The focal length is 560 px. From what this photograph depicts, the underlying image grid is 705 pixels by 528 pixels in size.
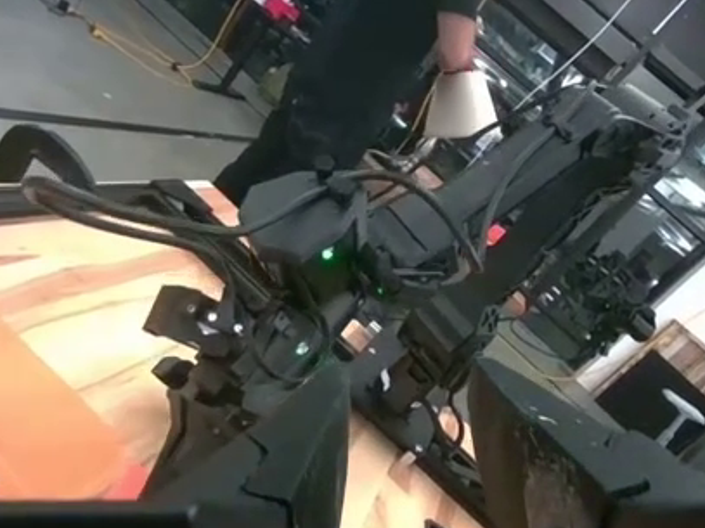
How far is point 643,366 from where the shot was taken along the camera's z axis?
4041 mm

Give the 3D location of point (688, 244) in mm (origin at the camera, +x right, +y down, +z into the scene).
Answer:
(2355, -134, 3864)

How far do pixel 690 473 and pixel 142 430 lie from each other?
0.41 metres

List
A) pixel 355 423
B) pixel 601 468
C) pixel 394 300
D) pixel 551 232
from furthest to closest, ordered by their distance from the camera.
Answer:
pixel 355 423 > pixel 551 232 > pixel 394 300 > pixel 601 468

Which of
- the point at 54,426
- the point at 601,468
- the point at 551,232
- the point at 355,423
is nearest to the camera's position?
the point at 601,468

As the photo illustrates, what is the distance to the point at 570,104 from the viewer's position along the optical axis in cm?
44.9

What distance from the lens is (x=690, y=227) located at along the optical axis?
12.666 ft

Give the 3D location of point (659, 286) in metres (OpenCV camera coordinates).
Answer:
(2.200, 0.161, 3.955)

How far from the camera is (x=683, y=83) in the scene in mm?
3855

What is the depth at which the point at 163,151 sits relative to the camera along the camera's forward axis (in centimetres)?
319.0

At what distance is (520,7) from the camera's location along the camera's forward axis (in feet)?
14.04

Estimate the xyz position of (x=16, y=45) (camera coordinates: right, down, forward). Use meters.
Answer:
(-1.762, -1.144, 2.997)

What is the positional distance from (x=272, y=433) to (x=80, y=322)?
44.0 centimetres

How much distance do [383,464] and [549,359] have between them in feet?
12.99

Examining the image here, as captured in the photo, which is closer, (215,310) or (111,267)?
(215,310)

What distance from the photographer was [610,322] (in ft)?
5.87

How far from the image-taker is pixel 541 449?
7.2cm

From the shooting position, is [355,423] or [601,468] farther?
[355,423]

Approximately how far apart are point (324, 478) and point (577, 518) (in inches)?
1.24

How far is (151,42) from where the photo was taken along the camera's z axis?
14.865 feet

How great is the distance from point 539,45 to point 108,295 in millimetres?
4397

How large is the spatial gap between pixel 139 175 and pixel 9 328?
8.712 feet

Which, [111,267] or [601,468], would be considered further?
[111,267]
